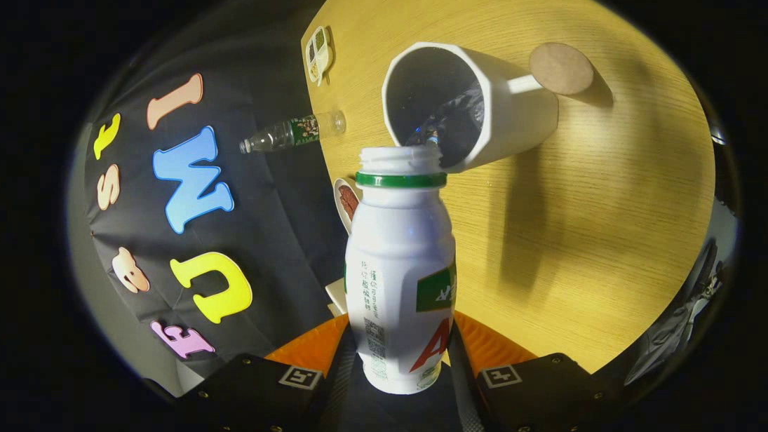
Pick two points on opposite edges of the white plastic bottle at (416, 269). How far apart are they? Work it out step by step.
Actual size ≈ 4.7 cm
Edges: (346, 269), (455, 269)
Size in pixels = 455 - 346 = 109 px
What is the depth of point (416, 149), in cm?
8.1
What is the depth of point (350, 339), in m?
0.11
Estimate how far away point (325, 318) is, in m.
0.81
